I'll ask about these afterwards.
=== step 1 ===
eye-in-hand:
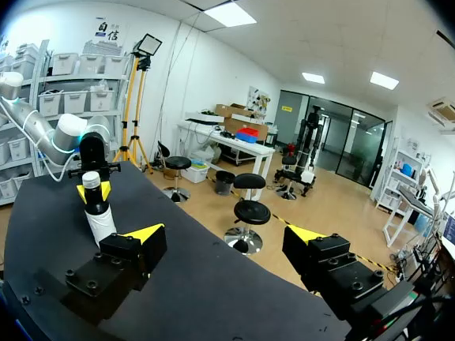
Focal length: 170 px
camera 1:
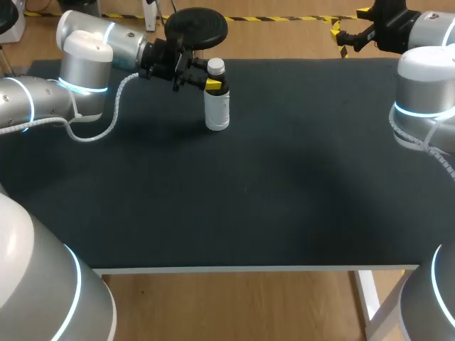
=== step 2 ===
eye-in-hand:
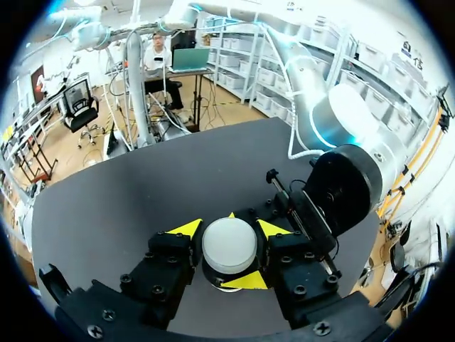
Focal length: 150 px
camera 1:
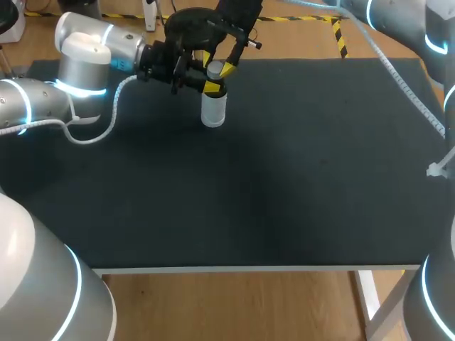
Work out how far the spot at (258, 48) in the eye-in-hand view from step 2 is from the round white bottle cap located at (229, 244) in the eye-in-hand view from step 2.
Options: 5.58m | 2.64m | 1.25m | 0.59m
2.64m
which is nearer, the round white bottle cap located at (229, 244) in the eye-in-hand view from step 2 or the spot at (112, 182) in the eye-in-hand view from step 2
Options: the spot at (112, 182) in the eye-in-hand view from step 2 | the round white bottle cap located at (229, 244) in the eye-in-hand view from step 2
the round white bottle cap located at (229, 244) in the eye-in-hand view from step 2
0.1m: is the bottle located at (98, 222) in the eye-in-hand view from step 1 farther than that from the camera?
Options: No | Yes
Yes
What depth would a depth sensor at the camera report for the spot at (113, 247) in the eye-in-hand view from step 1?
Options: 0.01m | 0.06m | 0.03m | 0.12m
0.06m
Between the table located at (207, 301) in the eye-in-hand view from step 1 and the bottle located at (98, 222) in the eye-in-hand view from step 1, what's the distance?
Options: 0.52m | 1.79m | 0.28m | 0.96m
0.28m
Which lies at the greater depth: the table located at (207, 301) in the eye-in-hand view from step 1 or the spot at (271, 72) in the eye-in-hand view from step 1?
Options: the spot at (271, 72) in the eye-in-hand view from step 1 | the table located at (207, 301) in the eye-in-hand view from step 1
the spot at (271, 72) in the eye-in-hand view from step 1
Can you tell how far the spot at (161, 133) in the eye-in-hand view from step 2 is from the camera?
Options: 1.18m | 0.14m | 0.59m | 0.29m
1.18m
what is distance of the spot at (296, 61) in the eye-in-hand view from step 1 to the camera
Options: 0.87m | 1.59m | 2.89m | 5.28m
2.89m
